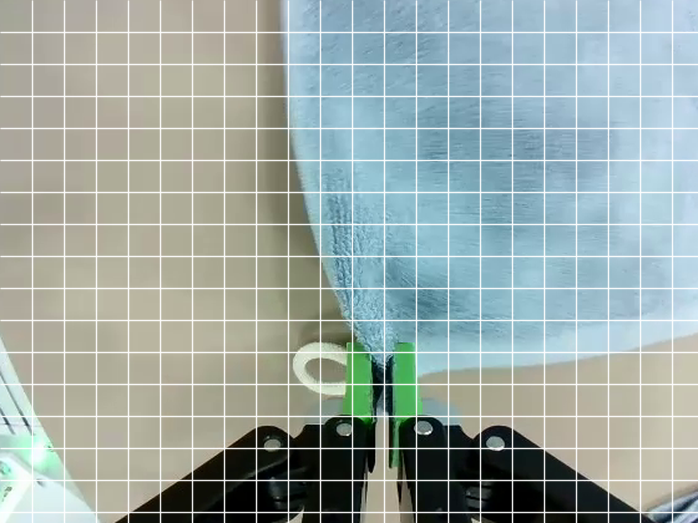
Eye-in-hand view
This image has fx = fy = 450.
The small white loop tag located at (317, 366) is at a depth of 178 millimetres.
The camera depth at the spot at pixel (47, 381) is 172 millimetres.
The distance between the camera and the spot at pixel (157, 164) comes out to 142 millimetres.
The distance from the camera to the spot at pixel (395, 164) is 148 millimetres.
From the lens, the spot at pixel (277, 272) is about 161 millimetres away.
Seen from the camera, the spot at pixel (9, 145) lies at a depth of 133 millimetres.
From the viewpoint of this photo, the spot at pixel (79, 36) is 122 millimetres away.
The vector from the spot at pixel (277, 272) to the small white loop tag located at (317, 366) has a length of 44 millimetres.
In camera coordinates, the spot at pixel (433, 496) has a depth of 81 millimetres.
